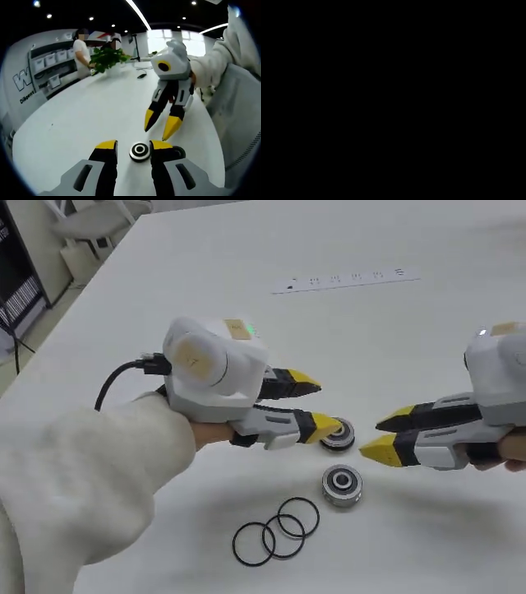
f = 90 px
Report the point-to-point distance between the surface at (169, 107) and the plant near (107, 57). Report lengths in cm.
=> 60.8 centimeters.
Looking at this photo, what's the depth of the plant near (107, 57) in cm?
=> 61.9 centimeters.
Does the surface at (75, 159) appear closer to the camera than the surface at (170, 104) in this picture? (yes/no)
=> Yes.
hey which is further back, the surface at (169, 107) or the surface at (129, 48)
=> The surface at (129, 48).
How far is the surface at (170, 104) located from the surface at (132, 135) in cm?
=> 17.6 centimeters.
